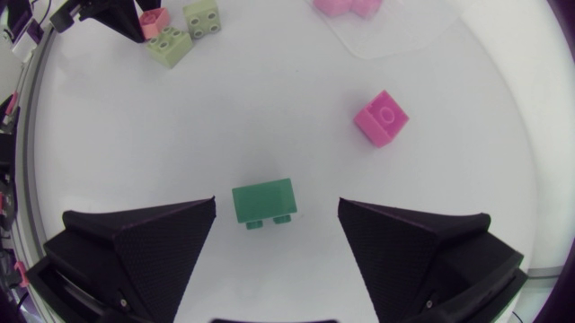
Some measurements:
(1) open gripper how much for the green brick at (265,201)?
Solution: Roughly 0.7 inches.
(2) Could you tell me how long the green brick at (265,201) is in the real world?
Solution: Estimated 1.2 inches.
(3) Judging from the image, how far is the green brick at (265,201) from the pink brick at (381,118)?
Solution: My estimate is 4.0 inches.
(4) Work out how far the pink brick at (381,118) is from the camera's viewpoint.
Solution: Somewhere near 5.3 inches.
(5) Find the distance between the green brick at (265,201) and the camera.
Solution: Roughly 4.1 inches from the viewpoint.
